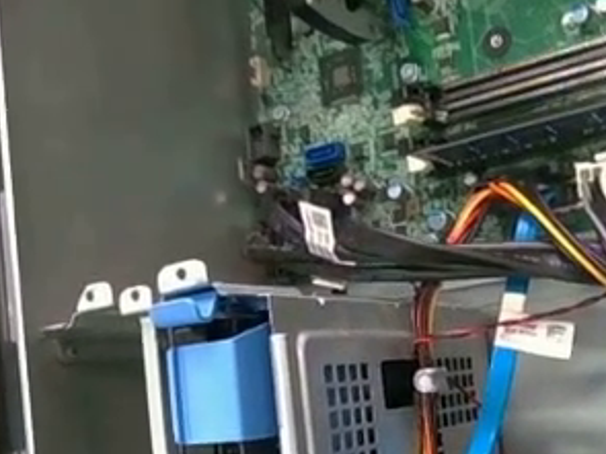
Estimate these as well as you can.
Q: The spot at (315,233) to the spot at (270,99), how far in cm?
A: 12.4 cm
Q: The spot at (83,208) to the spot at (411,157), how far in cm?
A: 12.1 cm
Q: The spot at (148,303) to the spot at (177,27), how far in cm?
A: 16.7 cm
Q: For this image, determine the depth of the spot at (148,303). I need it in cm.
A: 22.4 cm
